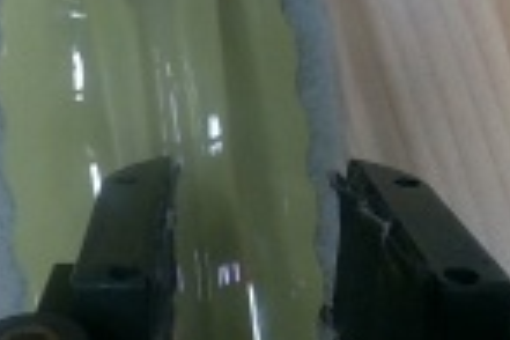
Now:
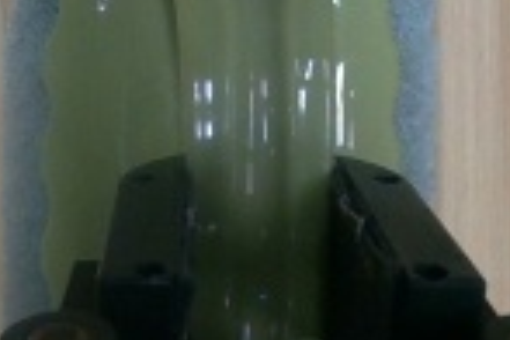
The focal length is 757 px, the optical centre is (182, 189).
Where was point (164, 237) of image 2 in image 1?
on the gripper
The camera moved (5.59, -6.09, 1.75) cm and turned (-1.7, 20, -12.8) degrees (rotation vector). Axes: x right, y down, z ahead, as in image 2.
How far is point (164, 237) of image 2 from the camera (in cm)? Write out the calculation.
In image 1: it moves with the camera, so can't triangulate
Depth by eye ~ 8.3 cm
